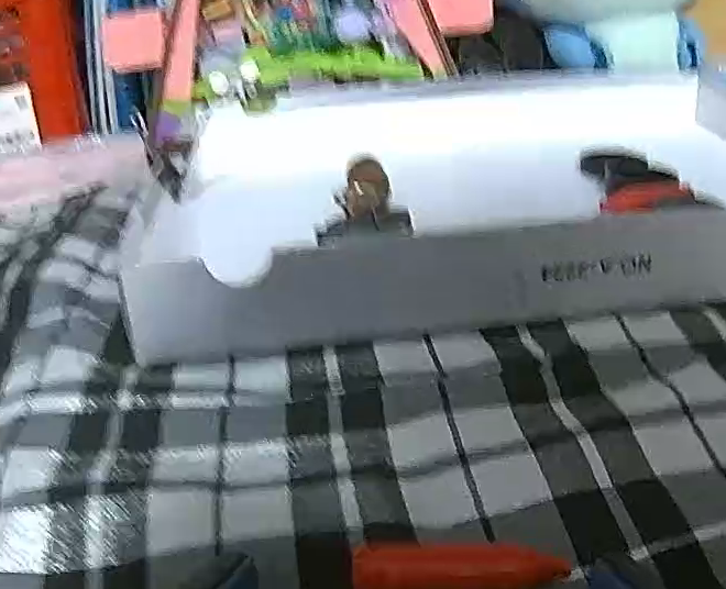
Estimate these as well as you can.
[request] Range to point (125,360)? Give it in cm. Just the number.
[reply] 25.2
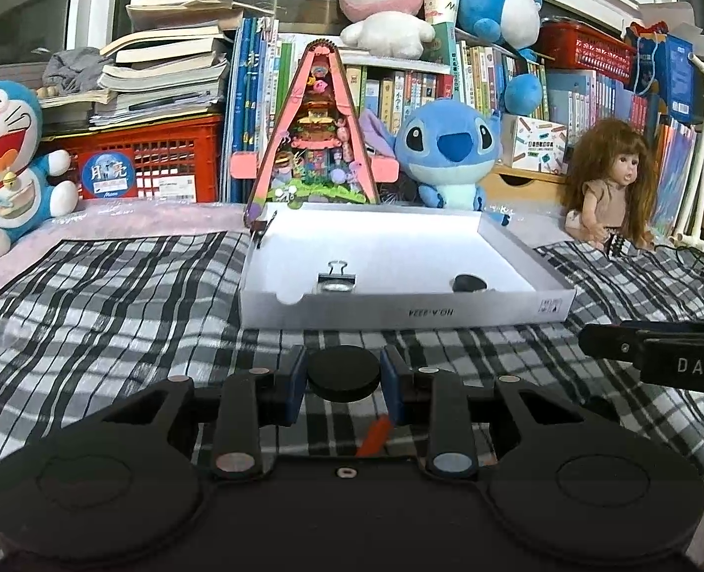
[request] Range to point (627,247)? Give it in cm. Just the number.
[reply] 50.3
